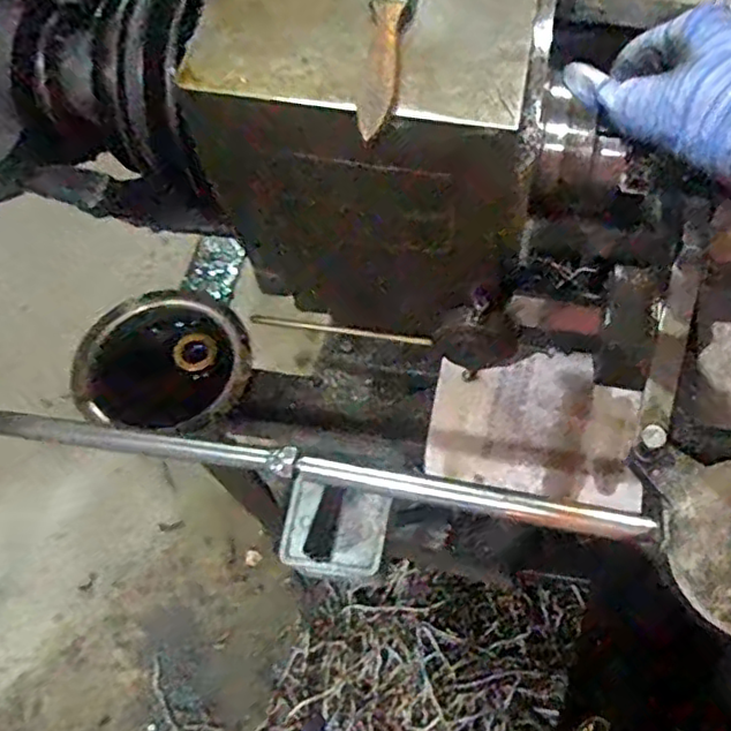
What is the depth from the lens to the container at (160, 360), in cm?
54.8
